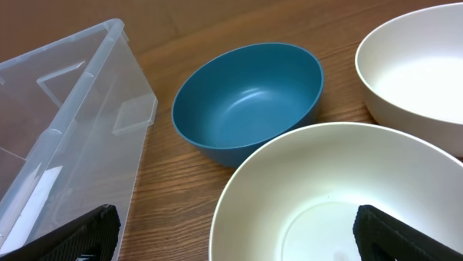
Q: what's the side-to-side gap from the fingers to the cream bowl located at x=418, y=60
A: right by 20.6 cm
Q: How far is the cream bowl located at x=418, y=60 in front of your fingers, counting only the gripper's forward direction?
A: 21.3 cm
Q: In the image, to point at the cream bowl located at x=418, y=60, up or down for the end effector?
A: up
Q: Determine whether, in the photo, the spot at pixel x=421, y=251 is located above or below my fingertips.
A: below
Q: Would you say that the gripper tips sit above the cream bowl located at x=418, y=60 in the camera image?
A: no
